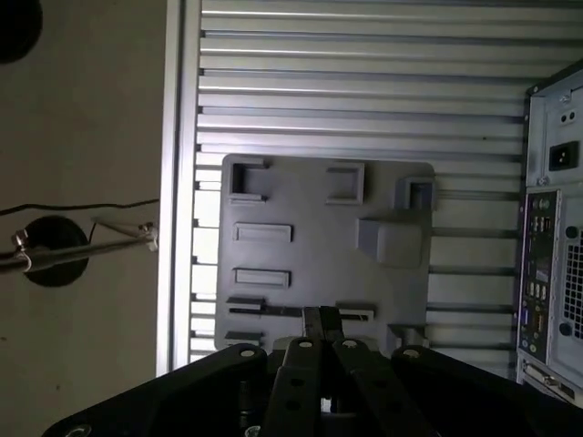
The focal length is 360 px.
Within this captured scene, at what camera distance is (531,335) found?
1.112ft

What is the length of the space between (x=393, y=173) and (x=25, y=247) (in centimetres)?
47.4

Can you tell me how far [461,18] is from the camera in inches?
14.32

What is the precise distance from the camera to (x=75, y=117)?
3.846ft

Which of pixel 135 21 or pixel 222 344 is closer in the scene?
pixel 222 344

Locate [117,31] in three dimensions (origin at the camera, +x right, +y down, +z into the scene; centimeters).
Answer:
(-56.7, -62.2, 115.9)

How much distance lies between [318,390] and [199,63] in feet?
1.222

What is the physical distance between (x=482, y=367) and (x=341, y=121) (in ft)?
0.974

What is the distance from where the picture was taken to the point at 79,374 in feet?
3.925

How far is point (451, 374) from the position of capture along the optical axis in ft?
0.334

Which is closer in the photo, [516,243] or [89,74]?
[516,243]

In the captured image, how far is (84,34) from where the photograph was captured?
3.816 feet

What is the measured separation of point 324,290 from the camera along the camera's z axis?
1.212 feet

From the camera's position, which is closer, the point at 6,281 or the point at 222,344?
the point at 222,344

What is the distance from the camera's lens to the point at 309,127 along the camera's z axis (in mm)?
374

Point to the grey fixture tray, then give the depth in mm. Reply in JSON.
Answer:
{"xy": [309, 247], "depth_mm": 368}

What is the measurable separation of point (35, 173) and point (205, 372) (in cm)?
138.1

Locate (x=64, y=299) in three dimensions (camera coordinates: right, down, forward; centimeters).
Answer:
(-75.9, 25.9, 118.8)
